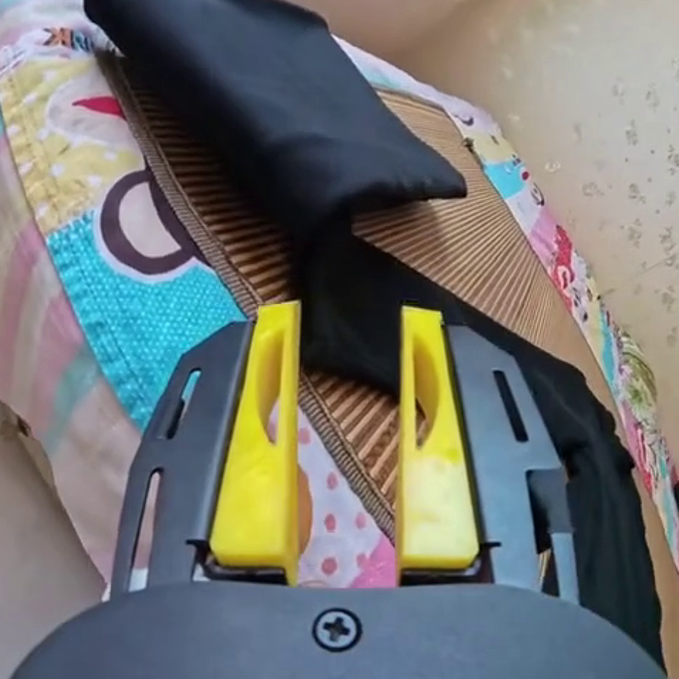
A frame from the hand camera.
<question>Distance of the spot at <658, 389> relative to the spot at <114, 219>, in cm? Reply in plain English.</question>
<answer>The distance separating the spot at <114, 219> and the spot at <658, 389> is roughly 210 centimeters.</answer>
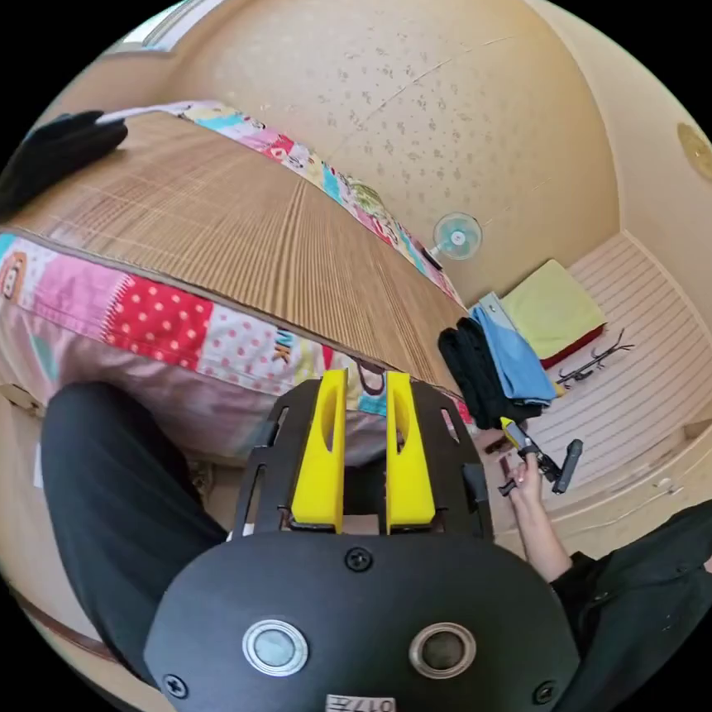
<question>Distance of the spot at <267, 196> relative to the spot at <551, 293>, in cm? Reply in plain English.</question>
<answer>The distance separating the spot at <551, 293> and the spot at <267, 196> is roughly 268 centimeters.</answer>
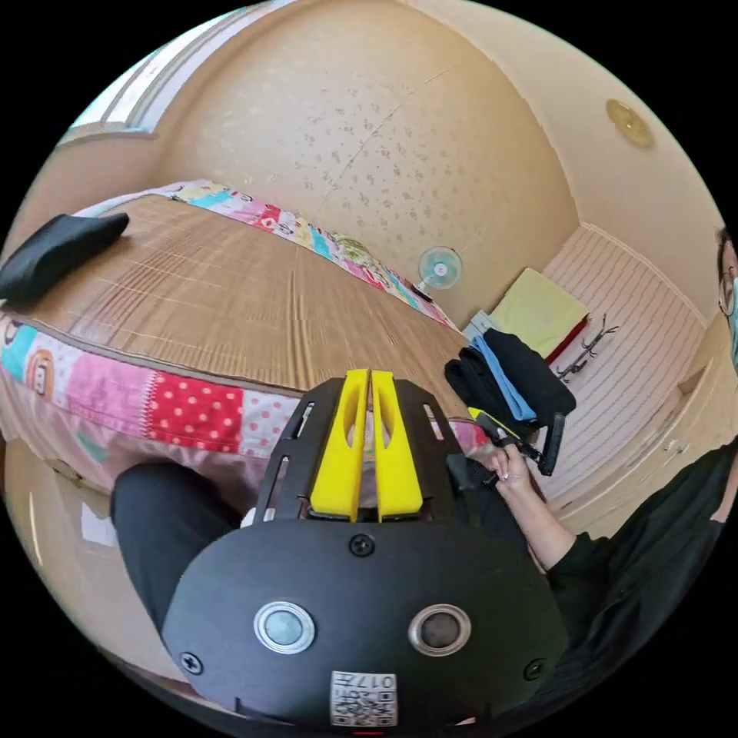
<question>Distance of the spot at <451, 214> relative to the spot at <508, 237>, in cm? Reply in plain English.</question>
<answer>The distance separating the spot at <508, 237> and the spot at <451, 214> is roughly 81 centimeters.</answer>
